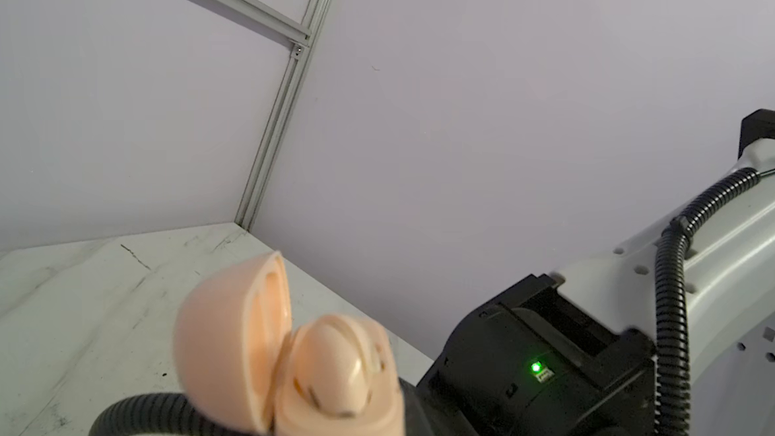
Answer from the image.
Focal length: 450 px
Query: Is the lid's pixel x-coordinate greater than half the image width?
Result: No.
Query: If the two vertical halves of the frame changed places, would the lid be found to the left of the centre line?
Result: No.
